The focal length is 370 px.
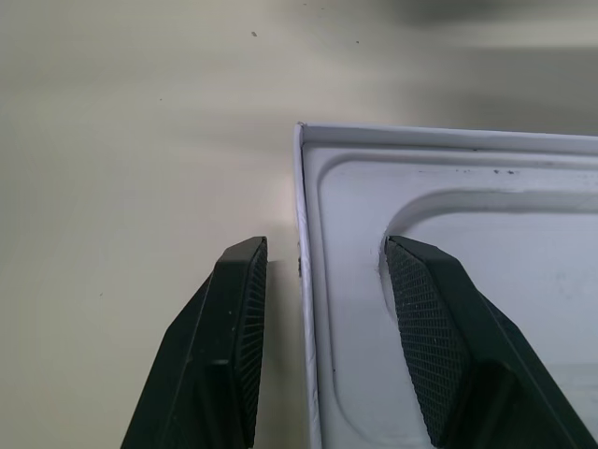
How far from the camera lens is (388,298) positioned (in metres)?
0.10

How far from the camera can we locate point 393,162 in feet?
0.38

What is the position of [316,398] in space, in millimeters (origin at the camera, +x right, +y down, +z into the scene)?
(5, 39, 83)

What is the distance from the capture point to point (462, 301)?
2.65 inches

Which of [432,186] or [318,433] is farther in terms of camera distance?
[432,186]

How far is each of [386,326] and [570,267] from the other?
68 millimetres

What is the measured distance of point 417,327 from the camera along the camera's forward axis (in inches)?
3.08

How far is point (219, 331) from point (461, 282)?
0.154 ft

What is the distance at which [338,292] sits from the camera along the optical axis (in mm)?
97

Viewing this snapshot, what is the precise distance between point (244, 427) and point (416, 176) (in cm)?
8.6

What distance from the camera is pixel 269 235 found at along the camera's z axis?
0.11 meters

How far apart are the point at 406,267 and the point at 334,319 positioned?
2.3cm

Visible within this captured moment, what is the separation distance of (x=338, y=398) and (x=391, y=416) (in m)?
0.01

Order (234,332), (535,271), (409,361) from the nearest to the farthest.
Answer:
(234,332), (409,361), (535,271)

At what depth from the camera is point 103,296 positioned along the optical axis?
10.3 cm

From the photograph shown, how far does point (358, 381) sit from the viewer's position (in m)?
0.09

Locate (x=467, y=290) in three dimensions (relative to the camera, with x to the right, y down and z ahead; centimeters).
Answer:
(3.3, 1.3, 7.0)

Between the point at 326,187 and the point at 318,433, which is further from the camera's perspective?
the point at 326,187

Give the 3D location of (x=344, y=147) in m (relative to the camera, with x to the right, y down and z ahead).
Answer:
(0.016, -0.024, 0.117)

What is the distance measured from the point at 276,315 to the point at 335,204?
36 mm

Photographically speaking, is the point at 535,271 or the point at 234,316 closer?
the point at 234,316

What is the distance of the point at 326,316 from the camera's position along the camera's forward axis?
93mm

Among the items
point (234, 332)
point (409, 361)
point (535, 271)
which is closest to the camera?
point (234, 332)
